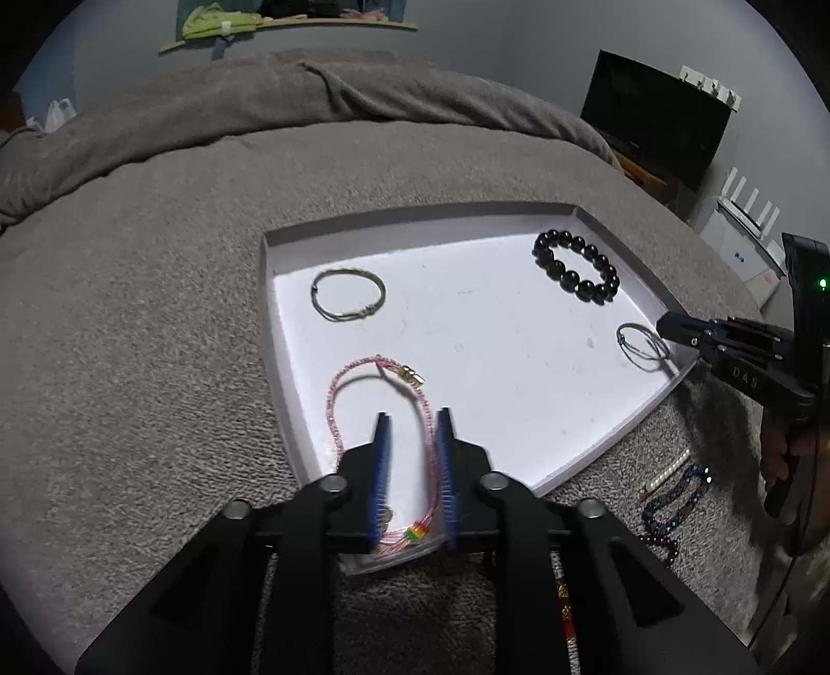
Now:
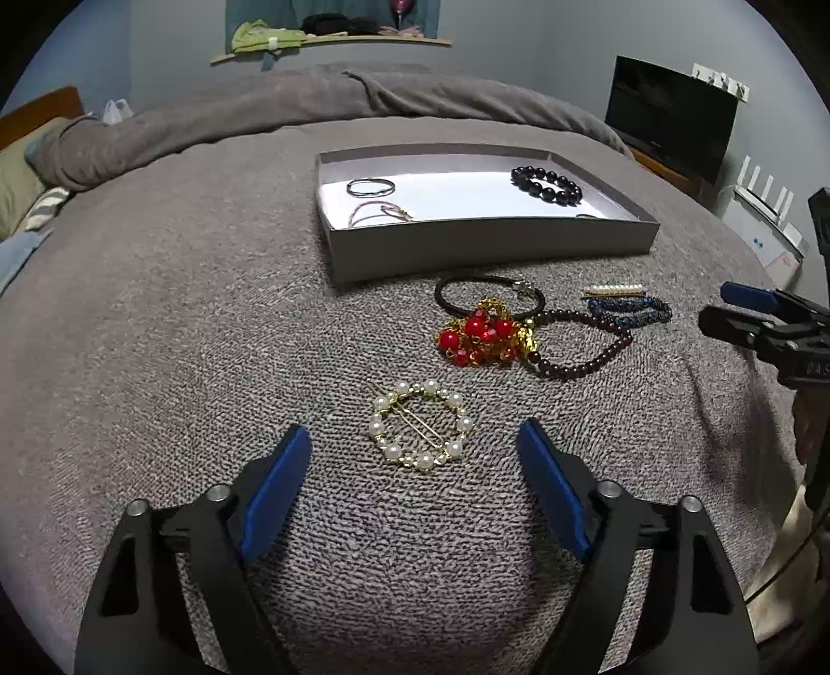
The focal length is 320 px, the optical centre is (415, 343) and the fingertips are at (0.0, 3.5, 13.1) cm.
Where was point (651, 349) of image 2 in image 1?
[690, 554]
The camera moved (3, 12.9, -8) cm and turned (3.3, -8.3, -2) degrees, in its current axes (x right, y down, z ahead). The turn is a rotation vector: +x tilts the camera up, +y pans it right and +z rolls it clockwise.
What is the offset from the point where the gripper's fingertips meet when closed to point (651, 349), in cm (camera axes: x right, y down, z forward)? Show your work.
Match in image 1: (690, 554)
Lens distortion: too large to triangulate
Depth by eye ≈ 15.5 cm
Right of the camera ≈ 14.3 cm
Down from the camera ≈ 0.4 cm
From the fingertips = (right, down, depth) - fingertips = (14.3, 0.4, 15.5) - (0.0, 3.5, 13.1) = (14.3, -3.1, 2.4) cm
Is that point where the fingertips would close? no
